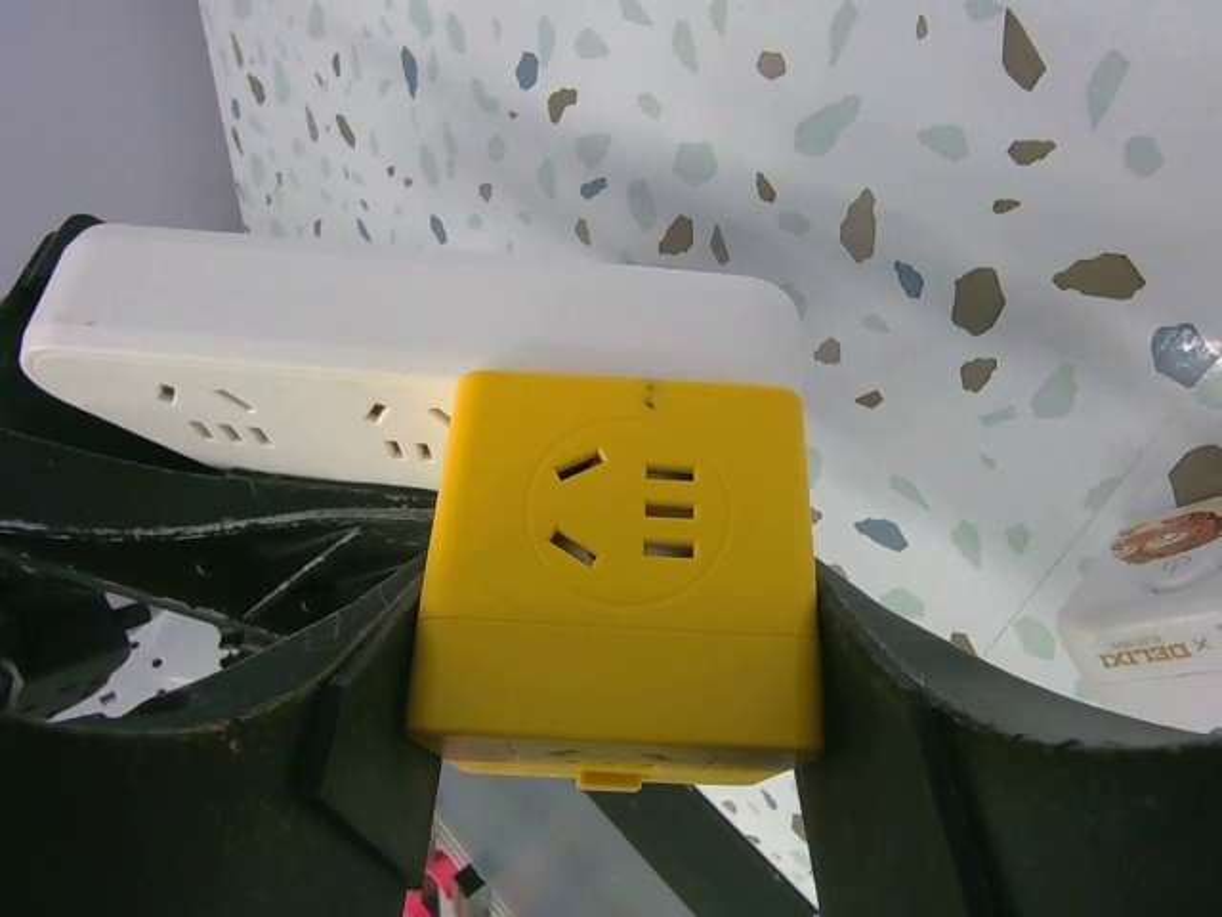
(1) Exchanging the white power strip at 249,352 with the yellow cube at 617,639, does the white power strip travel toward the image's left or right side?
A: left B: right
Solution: B: right
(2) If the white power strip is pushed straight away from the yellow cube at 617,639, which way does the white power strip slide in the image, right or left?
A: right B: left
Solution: B: left
